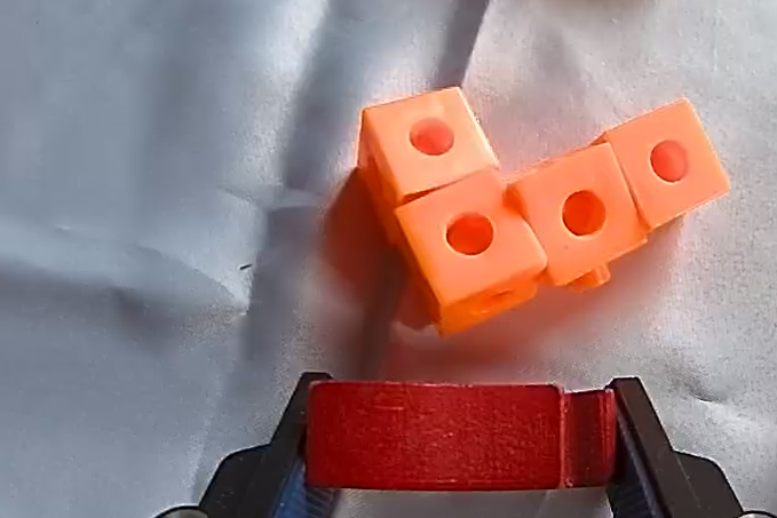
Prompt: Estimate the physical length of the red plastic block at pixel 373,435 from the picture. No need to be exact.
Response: 45 millimetres

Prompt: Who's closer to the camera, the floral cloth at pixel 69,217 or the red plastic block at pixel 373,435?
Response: the red plastic block

